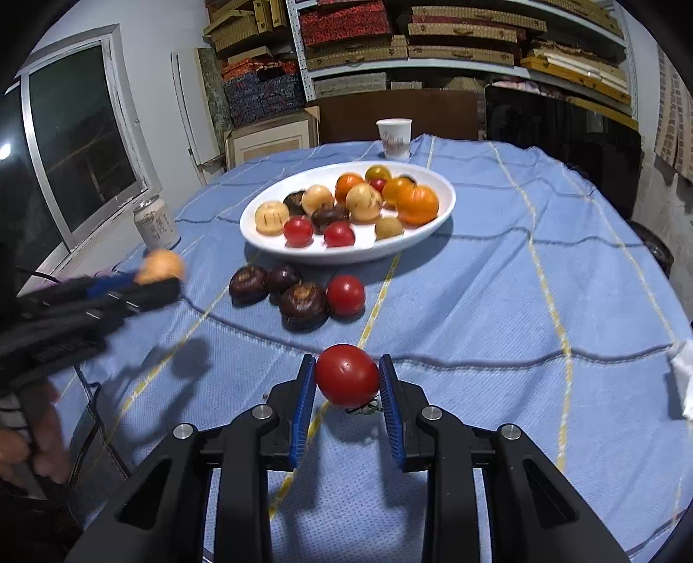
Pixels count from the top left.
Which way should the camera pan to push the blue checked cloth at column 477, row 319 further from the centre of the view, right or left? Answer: left
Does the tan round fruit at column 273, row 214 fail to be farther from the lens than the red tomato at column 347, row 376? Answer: no
